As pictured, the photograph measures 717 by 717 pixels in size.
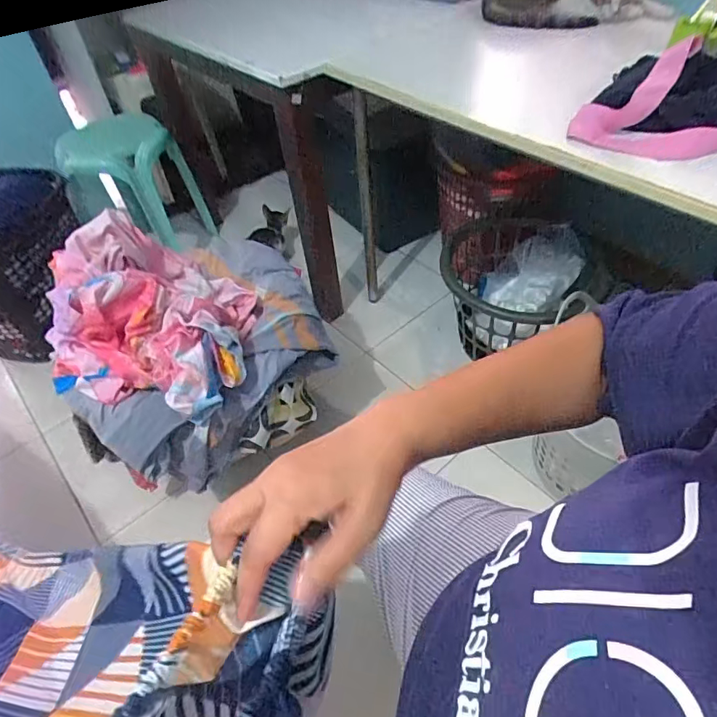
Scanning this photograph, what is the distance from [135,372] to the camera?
86.9 cm

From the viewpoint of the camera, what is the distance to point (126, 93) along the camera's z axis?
1.51m

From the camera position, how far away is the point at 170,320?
88.7cm

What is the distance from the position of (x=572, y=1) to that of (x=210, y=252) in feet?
3.29

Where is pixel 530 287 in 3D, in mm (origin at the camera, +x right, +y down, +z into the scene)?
(437, -180, 1240)

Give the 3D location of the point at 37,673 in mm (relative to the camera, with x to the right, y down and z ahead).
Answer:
(-380, 372, 588)

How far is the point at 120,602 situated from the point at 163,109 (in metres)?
1.45

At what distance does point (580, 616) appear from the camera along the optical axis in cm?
21.4

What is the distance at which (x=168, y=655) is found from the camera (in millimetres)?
260

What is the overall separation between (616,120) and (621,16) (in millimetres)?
546

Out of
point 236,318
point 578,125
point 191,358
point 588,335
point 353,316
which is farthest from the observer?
point 353,316

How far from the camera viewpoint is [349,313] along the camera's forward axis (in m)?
1.47

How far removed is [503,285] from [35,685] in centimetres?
121.2

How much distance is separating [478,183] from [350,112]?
0.38m

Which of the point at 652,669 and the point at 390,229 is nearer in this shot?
the point at 652,669

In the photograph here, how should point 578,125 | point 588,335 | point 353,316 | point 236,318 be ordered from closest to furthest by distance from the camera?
point 588,335 < point 578,125 < point 236,318 < point 353,316

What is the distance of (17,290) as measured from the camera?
4.061 ft

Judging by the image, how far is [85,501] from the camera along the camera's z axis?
1100mm

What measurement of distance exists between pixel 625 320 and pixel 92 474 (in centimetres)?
110.5

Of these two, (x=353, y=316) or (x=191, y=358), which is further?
(x=353, y=316)

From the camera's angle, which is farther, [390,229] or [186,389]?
[390,229]

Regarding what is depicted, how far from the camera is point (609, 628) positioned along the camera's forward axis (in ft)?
0.66

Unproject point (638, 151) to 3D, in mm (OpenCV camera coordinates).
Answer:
(404, -299, 700)
